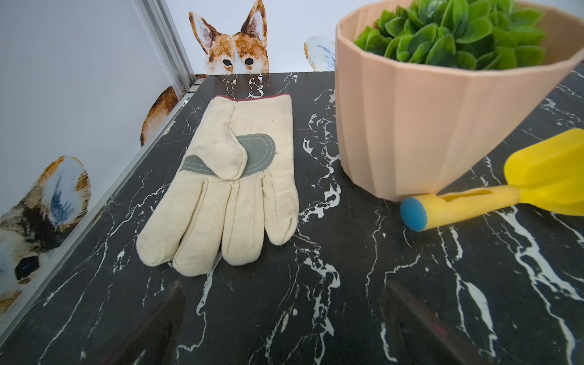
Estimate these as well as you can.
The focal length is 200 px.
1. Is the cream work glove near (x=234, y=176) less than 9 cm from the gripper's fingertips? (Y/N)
N
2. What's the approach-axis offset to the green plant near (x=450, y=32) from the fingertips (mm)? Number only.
98
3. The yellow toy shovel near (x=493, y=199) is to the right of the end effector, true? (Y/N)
Y
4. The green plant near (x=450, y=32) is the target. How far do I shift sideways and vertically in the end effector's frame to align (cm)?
10.9 to the right, 10.8 up
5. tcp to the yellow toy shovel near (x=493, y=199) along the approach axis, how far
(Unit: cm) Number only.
7.8
